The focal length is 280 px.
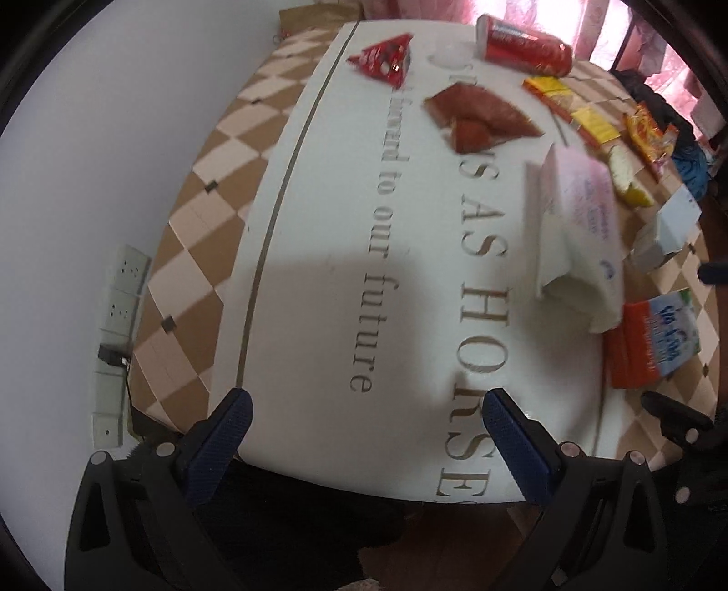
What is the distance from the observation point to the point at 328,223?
0.511 feet

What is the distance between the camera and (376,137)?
0.546 ft

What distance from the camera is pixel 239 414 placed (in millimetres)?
94

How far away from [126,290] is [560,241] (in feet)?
2.274

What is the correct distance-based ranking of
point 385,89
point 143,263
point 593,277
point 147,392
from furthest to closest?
point 143,263, point 385,89, point 147,392, point 593,277

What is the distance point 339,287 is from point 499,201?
0.106 metres

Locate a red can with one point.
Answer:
(523, 46)

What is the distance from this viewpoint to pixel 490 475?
4.44 inches

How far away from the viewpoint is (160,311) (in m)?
0.158

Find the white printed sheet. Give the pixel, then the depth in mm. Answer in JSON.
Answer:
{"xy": [319, 273], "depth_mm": 150}

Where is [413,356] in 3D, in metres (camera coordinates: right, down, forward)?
(0.023, 0.023, 0.133)

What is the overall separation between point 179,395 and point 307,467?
9.4cm

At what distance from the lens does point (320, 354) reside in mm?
140

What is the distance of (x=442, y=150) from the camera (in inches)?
6.15

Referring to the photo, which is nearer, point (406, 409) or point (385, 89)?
point (406, 409)

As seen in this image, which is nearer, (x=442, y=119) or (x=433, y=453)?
(x=433, y=453)

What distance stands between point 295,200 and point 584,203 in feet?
0.551

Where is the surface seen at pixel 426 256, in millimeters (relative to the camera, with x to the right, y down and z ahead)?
(31, -27, 142)

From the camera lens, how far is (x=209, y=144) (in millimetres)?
196
